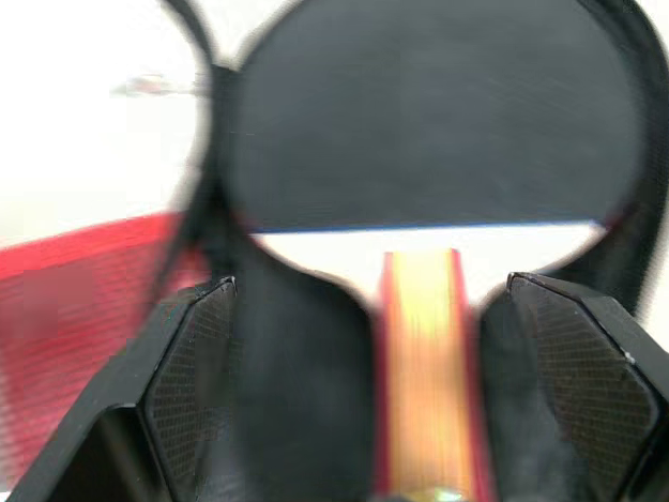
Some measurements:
Q1. Is it the spot at pixel <511, 89> or the spot at pixel <169, 427> that's farther from the camera? Answer in a sentence.
A1. The spot at pixel <511, 89> is deeper.

Q2. Farther one, the spot at pixel <546, 396> or the spot at pixel <624, 470>? Answer in a sentence.
A2. The spot at pixel <546, 396> sits farther back.

Q3. Check whether the spot at pixel <439, 265> lies at a greater depth than the spot at pixel <375, 94>.
A3. No.

Q4. The spot at pixel <274, 233> is how far from the camera? Roughly is fine. Tell me briefly.
A4. Looks like 160 mm.

